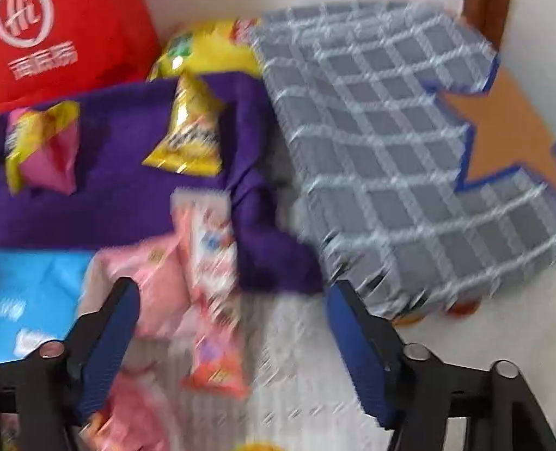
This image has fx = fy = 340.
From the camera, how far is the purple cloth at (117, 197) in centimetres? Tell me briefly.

Roughly 26.1 cm from the viewpoint.

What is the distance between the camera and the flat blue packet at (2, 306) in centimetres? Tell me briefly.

The depth is 14.5 cm.

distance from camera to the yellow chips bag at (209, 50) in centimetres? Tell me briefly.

Roughly 32.2 cm from the viewpoint.

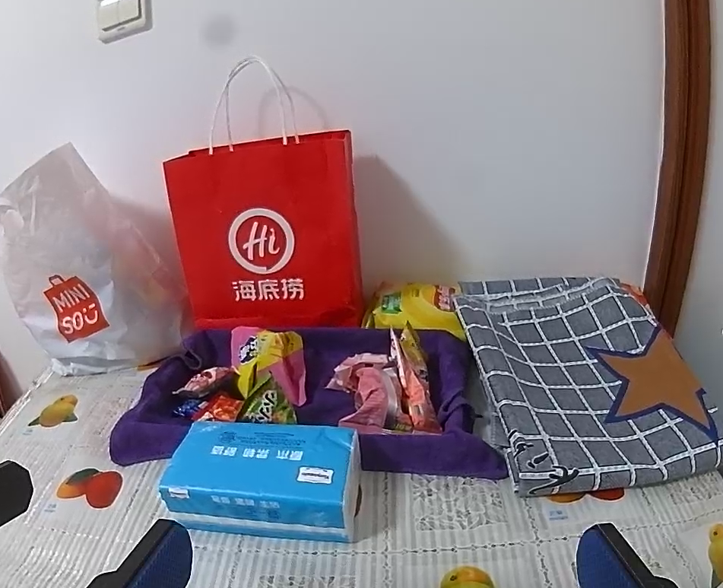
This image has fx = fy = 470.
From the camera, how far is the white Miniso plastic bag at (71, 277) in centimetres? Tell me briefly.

Roughly 52.9 cm from the viewpoint.

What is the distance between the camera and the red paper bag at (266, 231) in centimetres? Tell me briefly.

The depth is 55.9 cm.

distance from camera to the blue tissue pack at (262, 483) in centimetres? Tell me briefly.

Roughly 32.5 cm from the viewpoint.

